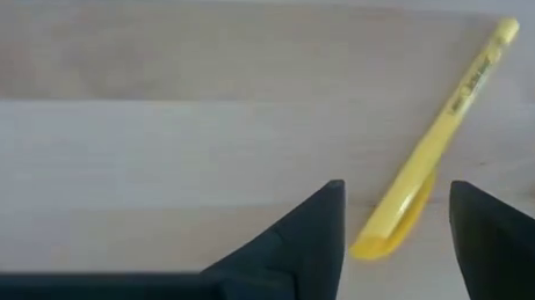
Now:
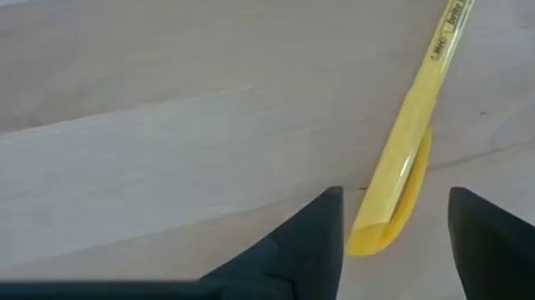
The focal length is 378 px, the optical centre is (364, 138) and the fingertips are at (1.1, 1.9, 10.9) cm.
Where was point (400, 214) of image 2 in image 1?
[400, 232]
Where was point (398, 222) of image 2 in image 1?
[397, 238]
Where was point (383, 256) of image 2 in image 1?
[382, 265]
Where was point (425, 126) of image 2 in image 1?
[432, 166]
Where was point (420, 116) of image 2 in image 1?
[430, 157]
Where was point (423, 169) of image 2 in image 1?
[424, 200]
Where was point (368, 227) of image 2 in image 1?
[371, 238]
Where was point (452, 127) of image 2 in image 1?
[454, 171]
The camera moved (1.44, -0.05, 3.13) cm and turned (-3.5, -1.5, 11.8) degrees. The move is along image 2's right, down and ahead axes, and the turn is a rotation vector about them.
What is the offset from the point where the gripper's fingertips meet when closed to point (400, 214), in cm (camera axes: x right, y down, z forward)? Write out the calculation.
In image 1: (400, 232)
Lens distortion: small
Without the rotation = (400, 232) rotated by (3.5, 1.5, -11.8) degrees = (425, 198)
Parallax in x = 425 − 400 = 25 px
Pixels from centre = 425 − 364 = 61 px
Depth = (focal length × move right − pixels from centre × move ahead) / parallax = (378 × 1.44 − 61 × 3.13) / 25 = (544.32 − 190.93) / 25 = 353.39 / 25 = 14.1 cm
Right of the camera = (x − centre x) × depth / focal length = (400 − 364) × 14.1 / 378 = 1.3 cm
Down from the camera = (y − centre y) × depth / focal length = (214 − 138) × 14.1 / 378 = 2.8 cm
Offset = (right, down, depth) − fingertips = (1.3, 2.8, 14.1) − (1.1, 1.9, 10.9) = (0.2, 0.9, 3.2) cm
Between the fingers? no
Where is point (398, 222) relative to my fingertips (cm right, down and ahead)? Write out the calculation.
In image 1: (397, 238)
Lens distortion: small
Without the rotation = (397, 238) rotated by (3.5, 1.5, -11.8) degrees = (424, 204)
Parallax in x = 424 − 398 = 26 px
Pixels from centre = 424 − 364 = 60 px
Depth = (focal length × move right − pixels from centre × move ahead) / parallax = (378 × 1.44 − 60 × 3.13) / 26 = (544.32 − 187.8) / 26 = 356.52 / 26 = 13.7 cm
Right of the camera = (x − centre x) × depth / focal length = (398 − 364) × 13.7 / 378 = 1.2 cm
Down from the camera = (y − centre y) × depth / focal length = (222 − 138) × 13.7 / 378 = 3.0 cm
Offset = (right, down, depth) − fingertips = (1.2, 3.0, 13.7) − (1.1, 1.9, 10.9) = (0.1, 1.1, 2.8) cm
Between the fingers? no
